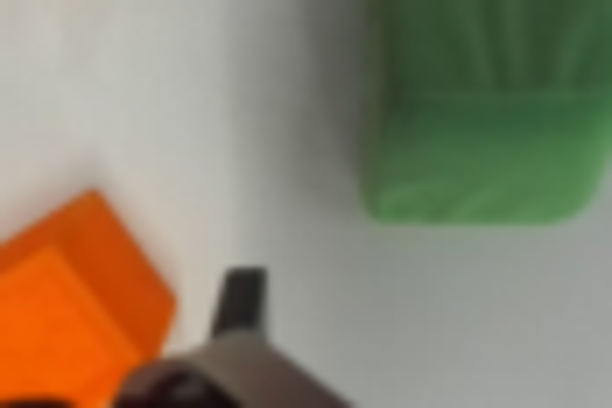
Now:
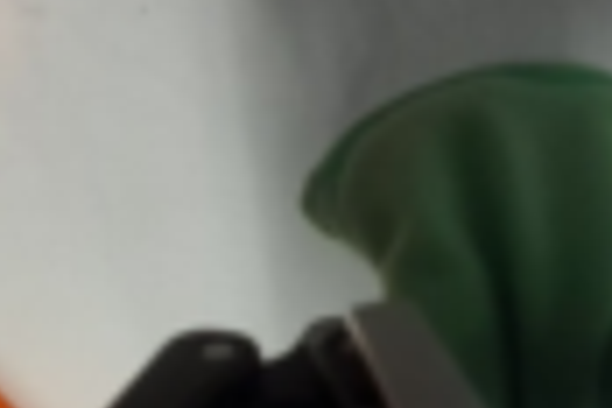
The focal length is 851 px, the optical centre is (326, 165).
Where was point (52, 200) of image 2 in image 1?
[184, 45]
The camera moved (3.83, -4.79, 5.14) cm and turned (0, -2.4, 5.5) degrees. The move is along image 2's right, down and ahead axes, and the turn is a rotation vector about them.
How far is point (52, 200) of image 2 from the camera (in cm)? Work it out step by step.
In image 1: (184, 45)
Lens distortion: small
With the camera's turn undone = (184, 45) rotated by (0, 2.4, -5.5) degrees = (210, 58)
Disparity in x = 210 - 52 = 158 px
Pixels from centre = 210 - 326 = -116 px
Depth = (focal length × move right - pixels from centre × move ahead) / disparity = (851 × 3.83 - (-116) × 5.14) / 158 = (3259.33 - (-596.24)) / 158 = 3855.57 / 158 = 24.4 cm
